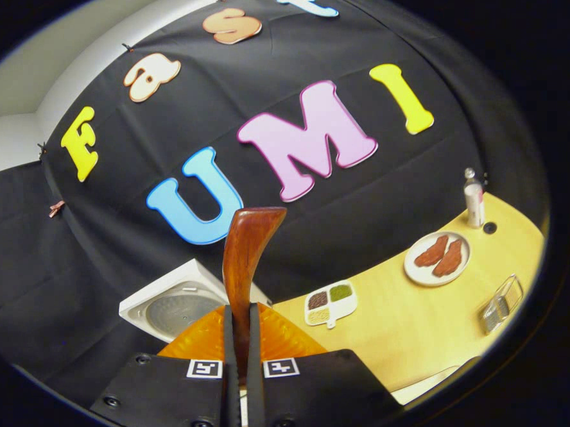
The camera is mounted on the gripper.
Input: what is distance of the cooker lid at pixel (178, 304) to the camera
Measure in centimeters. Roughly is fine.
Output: approx. 32 centimetres
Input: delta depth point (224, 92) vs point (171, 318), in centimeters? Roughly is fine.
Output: approx. 22 centimetres
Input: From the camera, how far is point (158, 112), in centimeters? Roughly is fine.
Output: approx. 56 centimetres
